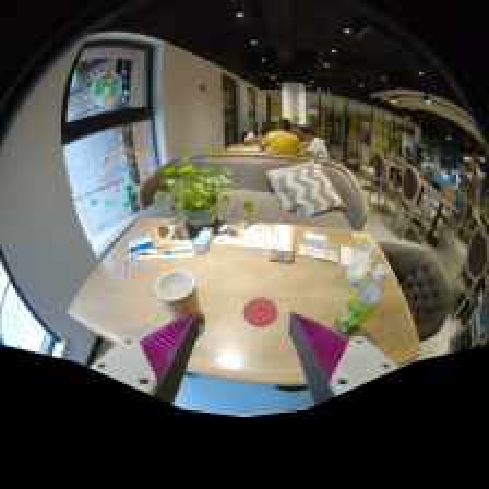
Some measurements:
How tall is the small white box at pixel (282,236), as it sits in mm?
52 mm
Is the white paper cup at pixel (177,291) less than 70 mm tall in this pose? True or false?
false
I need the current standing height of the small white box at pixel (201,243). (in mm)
39 mm
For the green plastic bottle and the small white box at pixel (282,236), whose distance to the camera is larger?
the small white box
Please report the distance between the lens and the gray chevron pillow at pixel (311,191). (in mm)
1323 mm
